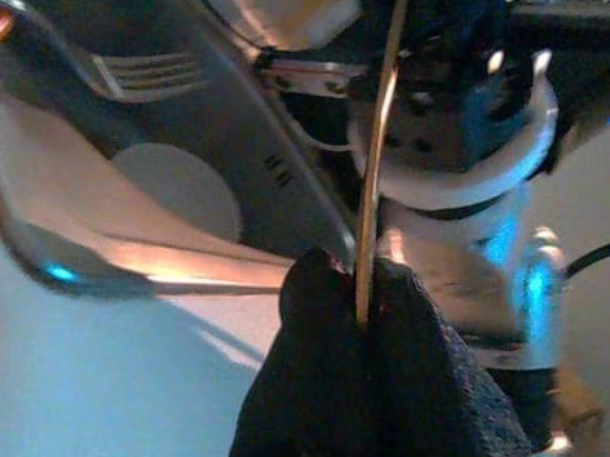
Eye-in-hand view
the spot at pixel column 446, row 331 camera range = 7.4cm
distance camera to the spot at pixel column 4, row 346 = 12.4cm
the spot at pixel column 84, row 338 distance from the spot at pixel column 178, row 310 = 5.4cm
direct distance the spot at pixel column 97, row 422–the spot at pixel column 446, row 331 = 10.4cm
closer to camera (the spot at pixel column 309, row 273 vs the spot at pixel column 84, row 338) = the spot at pixel column 309, row 273
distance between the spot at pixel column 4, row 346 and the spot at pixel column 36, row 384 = 1.2cm
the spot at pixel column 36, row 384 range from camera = 12.6cm
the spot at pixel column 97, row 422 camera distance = 13.6cm
